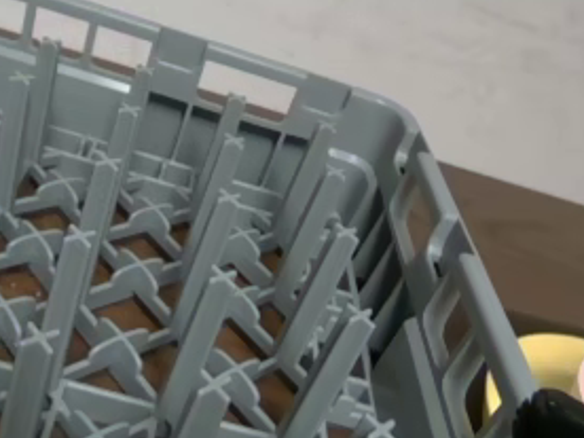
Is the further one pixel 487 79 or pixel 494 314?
pixel 487 79

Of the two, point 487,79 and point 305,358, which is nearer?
point 305,358

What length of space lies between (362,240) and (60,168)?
20.0 centimetres

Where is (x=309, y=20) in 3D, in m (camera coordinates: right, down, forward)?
(0.014, -0.169, 0.583)

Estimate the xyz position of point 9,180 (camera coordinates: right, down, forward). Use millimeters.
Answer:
(-152, -20, 353)

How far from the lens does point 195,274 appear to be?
1.043ft

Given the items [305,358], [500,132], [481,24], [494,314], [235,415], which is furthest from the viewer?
[500,132]

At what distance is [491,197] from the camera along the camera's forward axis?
2.046 ft

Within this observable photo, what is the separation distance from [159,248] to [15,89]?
0.413 feet

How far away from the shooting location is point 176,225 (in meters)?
0.432

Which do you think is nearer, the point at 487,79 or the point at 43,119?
the point at 43,119

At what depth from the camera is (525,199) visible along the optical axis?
2.131 feet

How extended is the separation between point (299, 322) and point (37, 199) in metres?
0.169

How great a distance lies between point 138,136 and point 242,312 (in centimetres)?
14.5

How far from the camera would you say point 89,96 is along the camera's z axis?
1.371 feet

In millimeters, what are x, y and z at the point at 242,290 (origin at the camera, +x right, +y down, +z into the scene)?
(-30, 41, 400)

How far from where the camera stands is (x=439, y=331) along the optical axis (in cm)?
32.7

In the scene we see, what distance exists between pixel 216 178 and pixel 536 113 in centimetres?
38.4

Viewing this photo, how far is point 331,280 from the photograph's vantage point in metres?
0.324

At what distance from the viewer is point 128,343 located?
0.313 m

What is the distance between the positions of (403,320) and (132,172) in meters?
0.198

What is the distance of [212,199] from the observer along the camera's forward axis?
1.212 ft

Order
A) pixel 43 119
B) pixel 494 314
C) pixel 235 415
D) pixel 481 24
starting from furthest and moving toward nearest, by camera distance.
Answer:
pixel 481 24 > pixel 43 119 > pixel 235 415 > pixel 494 314
